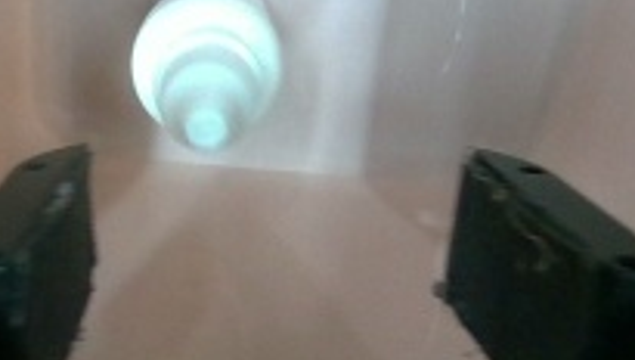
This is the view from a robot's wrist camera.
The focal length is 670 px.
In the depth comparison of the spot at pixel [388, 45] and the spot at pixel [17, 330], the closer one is the spot at pixel [17, 330].
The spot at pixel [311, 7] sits 182 mm from the camera.
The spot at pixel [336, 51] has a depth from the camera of 188 mm.
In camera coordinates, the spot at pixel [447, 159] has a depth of 206 mm.
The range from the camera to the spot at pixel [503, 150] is 206 mm.
